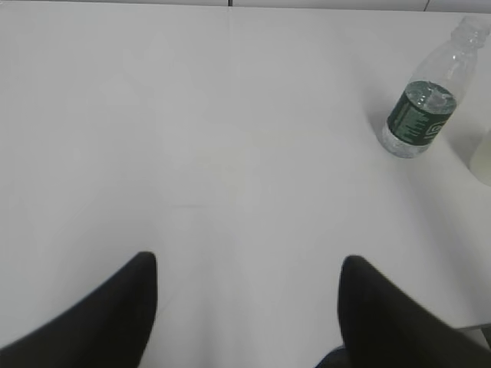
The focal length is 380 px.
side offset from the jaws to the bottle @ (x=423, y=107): Right: 18.7 cm
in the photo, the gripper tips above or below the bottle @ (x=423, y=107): Below
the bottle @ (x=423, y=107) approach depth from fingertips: 30.6 cm
